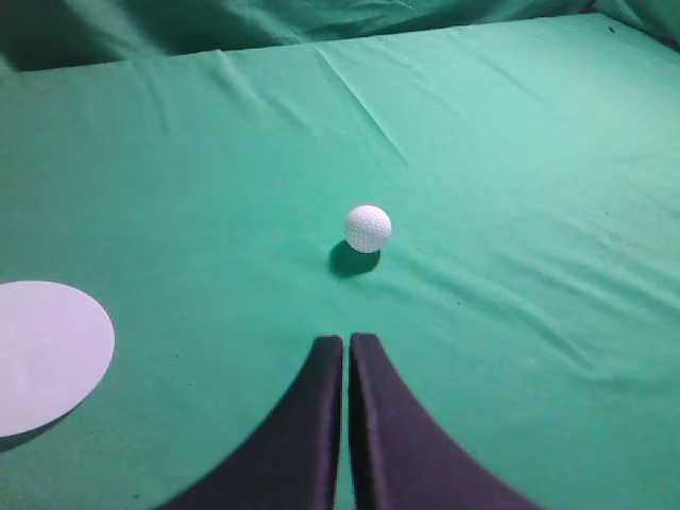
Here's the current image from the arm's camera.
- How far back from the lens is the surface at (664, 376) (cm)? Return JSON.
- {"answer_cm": 37.9}
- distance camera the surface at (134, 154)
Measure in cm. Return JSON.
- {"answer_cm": 51.2}
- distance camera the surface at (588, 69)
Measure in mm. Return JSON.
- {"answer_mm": 728}
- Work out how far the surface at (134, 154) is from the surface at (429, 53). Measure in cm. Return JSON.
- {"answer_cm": 42.5}
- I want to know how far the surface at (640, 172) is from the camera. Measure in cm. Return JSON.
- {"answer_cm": 56.0}
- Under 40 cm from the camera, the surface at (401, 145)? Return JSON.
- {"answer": false}
